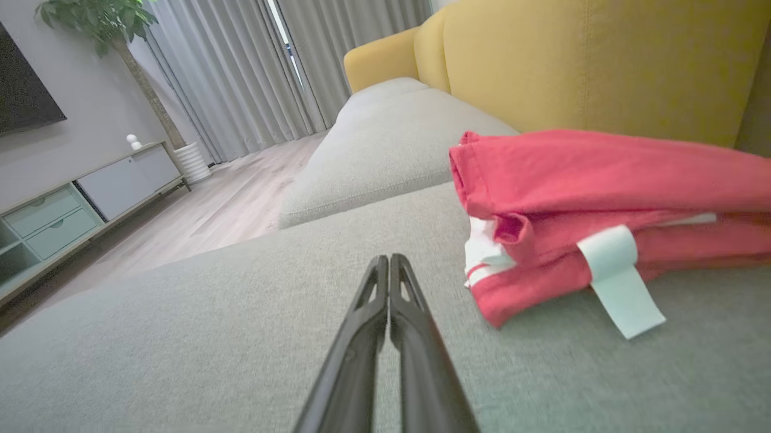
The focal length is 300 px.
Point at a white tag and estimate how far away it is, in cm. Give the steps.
Position in the image: (609, 247)
Edge pixels: (601, 232), (640, 333)
Apparent span = sqrt((640 - 601)**2 + (333 - 232)**2) = 108 px
True span ~ 5.8 cm
Distance from the camera = focal length * true span / apparent span = 300 * 5.8 / 108 = 16.1 cm
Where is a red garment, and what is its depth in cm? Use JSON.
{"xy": [563, 184], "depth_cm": 18.6}
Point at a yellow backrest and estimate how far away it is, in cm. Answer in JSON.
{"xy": [622, 67], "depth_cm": 42.3}
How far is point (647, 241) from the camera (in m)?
0.161
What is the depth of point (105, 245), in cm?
207.3
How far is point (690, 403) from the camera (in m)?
0.126
